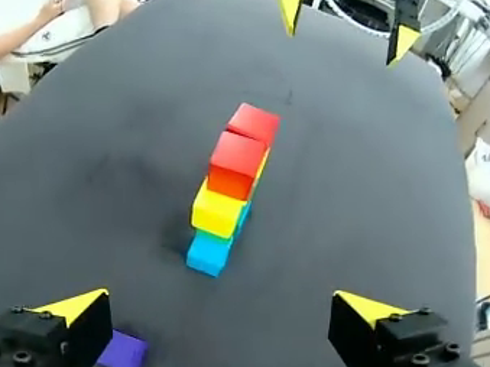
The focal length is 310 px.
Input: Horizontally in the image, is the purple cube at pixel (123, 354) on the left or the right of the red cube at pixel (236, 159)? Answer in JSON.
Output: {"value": "left"}
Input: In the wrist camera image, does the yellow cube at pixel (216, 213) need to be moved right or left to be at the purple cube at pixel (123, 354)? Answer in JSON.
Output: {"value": "left"}
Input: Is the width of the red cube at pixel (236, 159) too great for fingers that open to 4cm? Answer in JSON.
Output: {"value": false}
